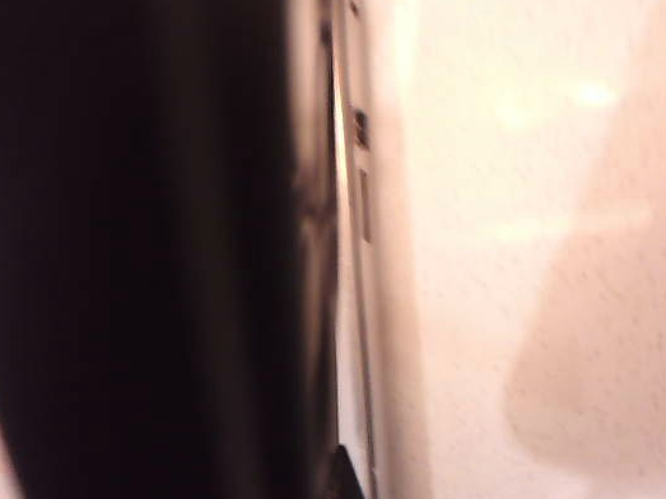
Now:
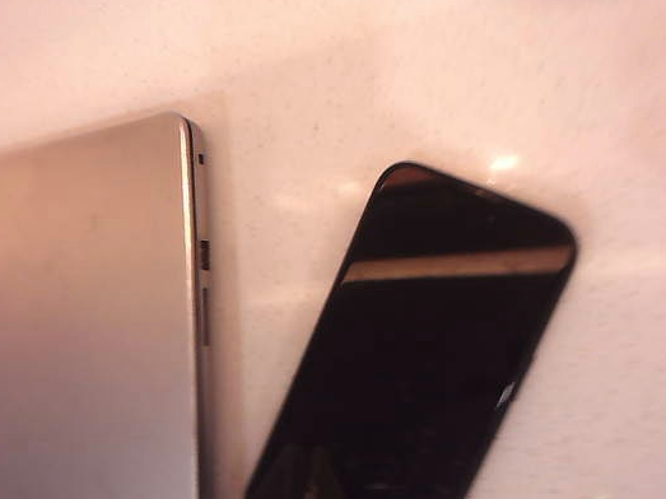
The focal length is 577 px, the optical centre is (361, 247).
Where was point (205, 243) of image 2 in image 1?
[362, 118]
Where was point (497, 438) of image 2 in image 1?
out of view
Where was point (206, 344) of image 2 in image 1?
[368, 240]
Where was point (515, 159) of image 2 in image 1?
out of view
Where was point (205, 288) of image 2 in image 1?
[363, 171]
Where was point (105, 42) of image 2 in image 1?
out of view
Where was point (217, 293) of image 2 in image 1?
[381, 178]
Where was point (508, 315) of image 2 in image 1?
out of view
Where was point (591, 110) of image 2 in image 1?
out of view
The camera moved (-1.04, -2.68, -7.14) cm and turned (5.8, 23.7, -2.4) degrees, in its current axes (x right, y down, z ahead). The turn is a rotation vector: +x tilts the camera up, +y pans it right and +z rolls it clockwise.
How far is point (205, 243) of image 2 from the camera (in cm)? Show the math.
In image 1: (362, 118)
Lens distortion: small
With the camera's turn undone = (362, 118) rotated by (-5.8, -23.7, 2.4) degrees = (116, 165)
Disparity in x = 116 - 205 = -89 px
Pixels from centre = 116 - 361 = -245 px
Depth = (focal length · move right - pixels from centre · move ahead) / disparity = (577 · (-1.04) - (-245) · (-7.14)) / (-89) = (-600.08 - 1749.3) / (-89) = -2349.38 / (-89) = 26.4 cm
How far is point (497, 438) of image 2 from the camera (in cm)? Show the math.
In image 1: out of view, so can't triangulate
Depth ≈ 21.8 cm
